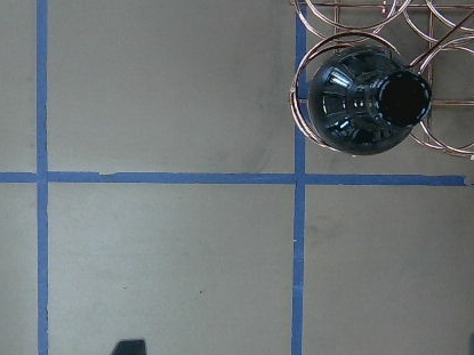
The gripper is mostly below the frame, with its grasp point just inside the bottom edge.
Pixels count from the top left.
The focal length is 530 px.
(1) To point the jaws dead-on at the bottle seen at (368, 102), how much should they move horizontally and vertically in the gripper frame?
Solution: 1.5 in right / 2.9 in up.
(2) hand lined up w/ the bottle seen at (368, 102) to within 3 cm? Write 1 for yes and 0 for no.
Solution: 0
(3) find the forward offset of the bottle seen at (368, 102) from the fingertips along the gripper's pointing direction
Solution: About 4.0 in.
